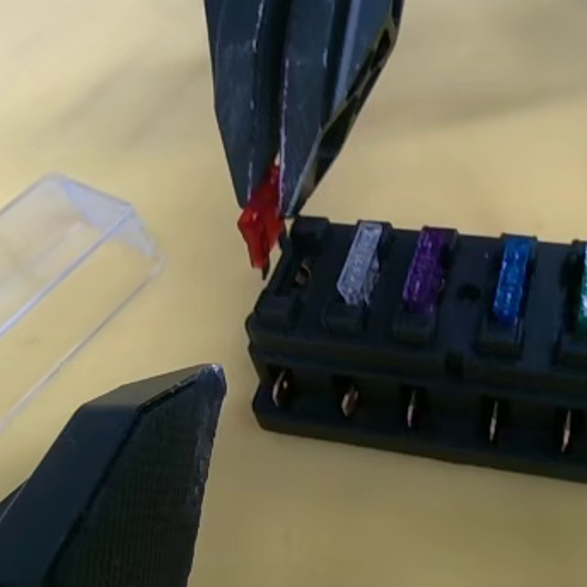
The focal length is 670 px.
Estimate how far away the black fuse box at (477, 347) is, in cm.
15.2
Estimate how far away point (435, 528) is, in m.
0.147
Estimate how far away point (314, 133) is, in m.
0.119
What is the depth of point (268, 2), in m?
0.114
